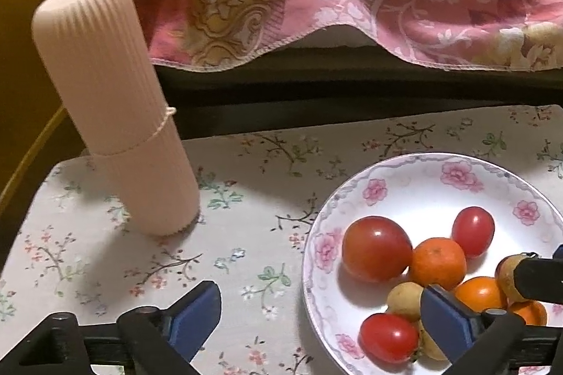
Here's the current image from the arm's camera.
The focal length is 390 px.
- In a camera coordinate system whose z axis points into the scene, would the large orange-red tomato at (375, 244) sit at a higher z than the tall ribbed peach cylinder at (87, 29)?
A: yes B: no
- A: yes
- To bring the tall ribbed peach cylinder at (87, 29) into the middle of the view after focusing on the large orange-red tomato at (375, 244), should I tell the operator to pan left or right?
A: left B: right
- A: left
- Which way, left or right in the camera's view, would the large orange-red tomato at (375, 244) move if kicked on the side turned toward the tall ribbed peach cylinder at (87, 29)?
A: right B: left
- A: right
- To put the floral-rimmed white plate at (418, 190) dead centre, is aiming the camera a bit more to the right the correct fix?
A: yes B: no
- A: yes
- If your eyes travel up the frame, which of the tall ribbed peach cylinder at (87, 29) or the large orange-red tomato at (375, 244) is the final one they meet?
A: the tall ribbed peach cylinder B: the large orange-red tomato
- A: the tall ribbed peach cylinder
